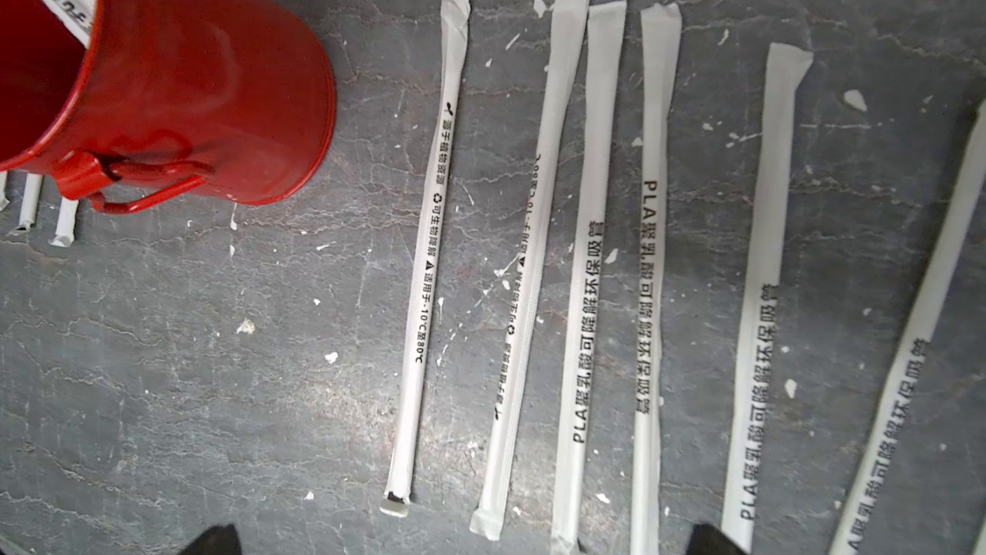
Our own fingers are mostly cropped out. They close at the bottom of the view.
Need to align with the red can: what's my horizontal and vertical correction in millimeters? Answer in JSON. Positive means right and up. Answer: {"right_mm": -91, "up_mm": 70}
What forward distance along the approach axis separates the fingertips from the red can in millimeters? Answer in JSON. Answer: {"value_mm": 95}
